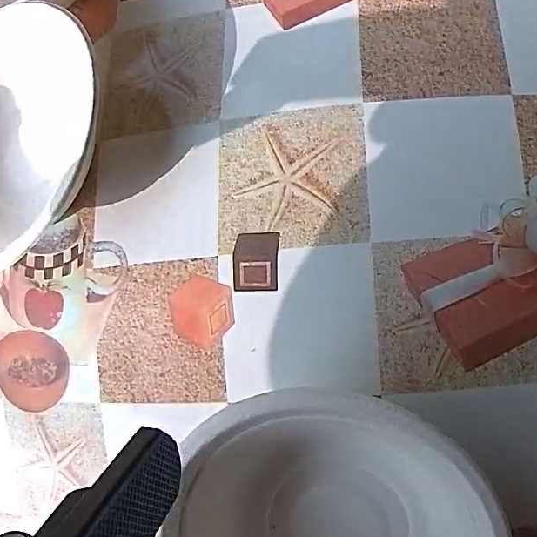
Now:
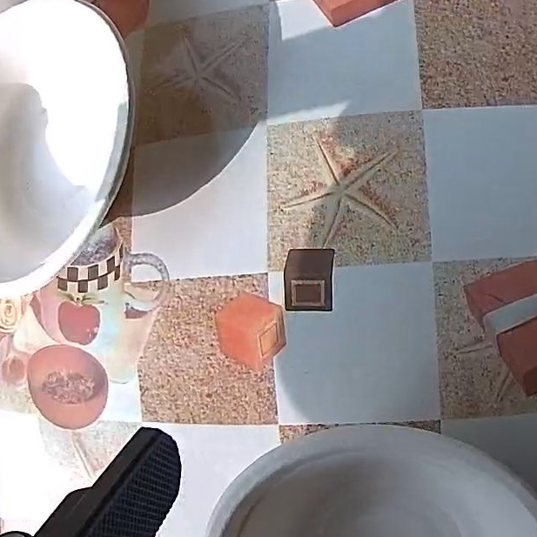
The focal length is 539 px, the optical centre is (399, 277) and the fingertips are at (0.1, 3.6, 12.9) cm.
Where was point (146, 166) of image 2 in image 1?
[109, 160]
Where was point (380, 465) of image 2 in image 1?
[321, 437]
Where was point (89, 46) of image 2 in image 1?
[61, 48]
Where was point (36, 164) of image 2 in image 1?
[8, 159]
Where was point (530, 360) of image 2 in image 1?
[467, 336]
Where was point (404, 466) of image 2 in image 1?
[344, 439]
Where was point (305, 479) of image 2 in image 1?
[248, 450]
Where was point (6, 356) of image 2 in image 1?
out of view
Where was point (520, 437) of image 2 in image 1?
[459, 412]
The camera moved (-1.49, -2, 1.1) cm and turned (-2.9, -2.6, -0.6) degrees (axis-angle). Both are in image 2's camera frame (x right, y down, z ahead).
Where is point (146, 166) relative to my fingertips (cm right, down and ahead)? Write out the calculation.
In image 1: (109, 160)
Lens distortion: too large to triangulate
Estimated depth ≈ 22.7 cm
Right of the camera ≈ -11.7 cm
Down from the camera ≈ -5.2 cm
From the fingertips = (right, down, depth) - fingertips = (-11.7, -5.2, 22.7) - (0.1, 3.6, 12.9) = (-11.8, -8.8, 9.8) cm
Would the fingertips close on that exact spot? no
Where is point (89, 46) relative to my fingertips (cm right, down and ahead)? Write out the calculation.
In image 1: (61, 48)
Lens distortion: too large to triangulate
Estimated depth ≈ 19.4 cm
Right of the camera ≈ -13.7 cm
Down from the camera ≈ -10.3 cm
From the fingertips = (right, down, depth) - fingertips = (-13.7, -10.3, 19.4) - (0.1, 3.6, 12.9) = (-13.8, -13.9, 6.5) cm
Would the fingertips close on that exact spot? no
